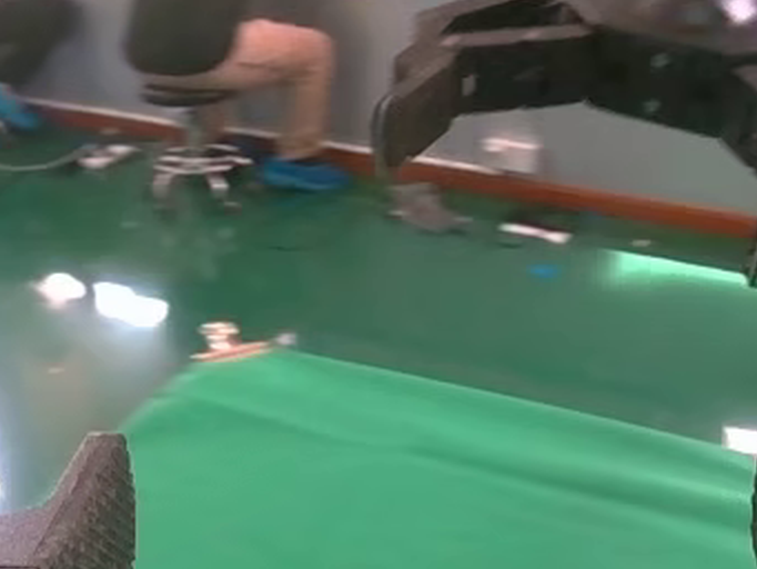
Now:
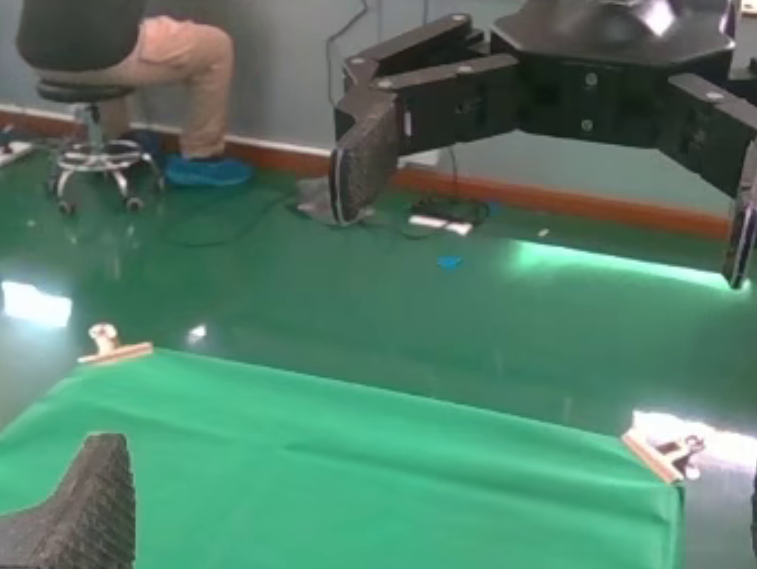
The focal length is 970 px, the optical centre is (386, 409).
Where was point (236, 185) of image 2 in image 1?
[331, 190]
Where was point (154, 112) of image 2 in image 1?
[251, 116]
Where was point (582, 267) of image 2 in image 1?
[682, 278]
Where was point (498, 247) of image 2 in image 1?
[593, 257]
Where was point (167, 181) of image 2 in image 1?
[263, 183]
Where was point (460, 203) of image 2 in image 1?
[556, 212]
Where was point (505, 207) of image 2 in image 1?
[602, 217]
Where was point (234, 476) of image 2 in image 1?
[353, 478]
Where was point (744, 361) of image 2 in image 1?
out of view
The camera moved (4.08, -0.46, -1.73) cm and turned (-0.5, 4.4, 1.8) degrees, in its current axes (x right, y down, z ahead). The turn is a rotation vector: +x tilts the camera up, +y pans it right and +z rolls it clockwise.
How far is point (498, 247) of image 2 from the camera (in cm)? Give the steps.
Match in image 1: (593, 257)
Lens distortion: small
Corrected for the turn = (593, 257) rotated by (0.5, -4.4, -1.8) degrees = (512, 245)
Disparity in x = 512 - 498 = 14 px
Pixels from centre = 512 - 386 = 126 px
Depth = (focal length · move right - pixels from centre · move ahead) / disparity = (970 · 4.08 - 126 · (-1.73)) / 14 = (3957.6 - (-217.98)) / 14 = 4175.58 / 14 = 298.3 cm
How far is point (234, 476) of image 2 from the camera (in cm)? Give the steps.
Match in image 1: (353, 478)
Lens distortion: small
Corrected for the turn = (353, 478) rotated by (0.5, -4.4, -1.8) degrees = (280, 472)
Disparity in x = 280 - 234 = 46 px
Pixels from centre = 280 - 386 = -106 px
Depth = (focal length · move right - pixels from centre · move ahead) / disparity = (970 · 4.08 - (-106) · (-1.73)) / 46 = (3957.6 - 183.38) / 46 = 3774.22 / 46 = 82.0 cm
